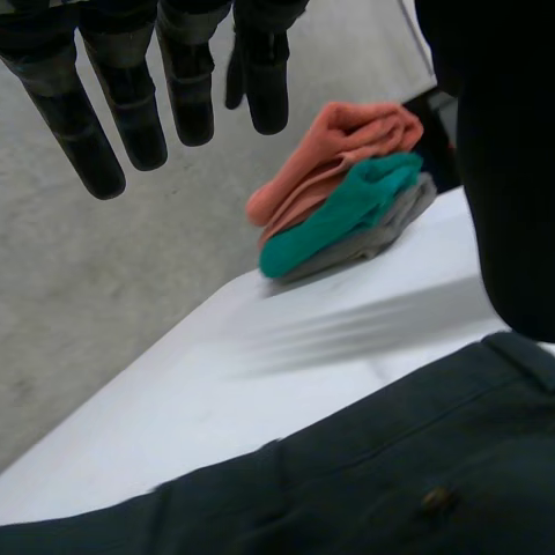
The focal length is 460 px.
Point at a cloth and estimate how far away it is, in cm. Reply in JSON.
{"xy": [359, 202], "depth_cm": 50.1}
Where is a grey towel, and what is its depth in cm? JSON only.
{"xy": [369, 243], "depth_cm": 53.7}
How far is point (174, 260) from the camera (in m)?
0.856
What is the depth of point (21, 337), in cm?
62.5
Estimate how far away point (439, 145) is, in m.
1.723
